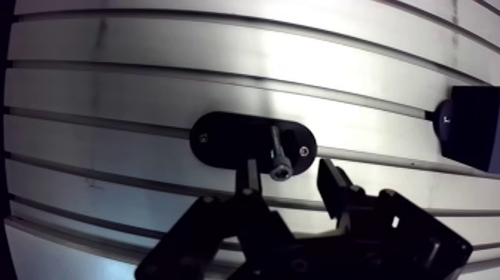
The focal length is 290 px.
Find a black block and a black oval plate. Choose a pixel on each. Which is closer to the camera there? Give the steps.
Black block: pixel (476, 138), depth ≈ 19.0 cm
Black oval plate: pixel (222, 141), depth ≈ 22.7 cm
Compare the depths: 19.0 < 22.7
Closer: black block
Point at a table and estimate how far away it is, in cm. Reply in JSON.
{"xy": [149, 89], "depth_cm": 23.1}
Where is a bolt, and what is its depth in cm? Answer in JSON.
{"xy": [277, 153], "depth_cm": 19.6}
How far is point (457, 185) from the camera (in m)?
0.247
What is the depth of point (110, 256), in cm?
24.6
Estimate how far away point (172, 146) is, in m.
0.239
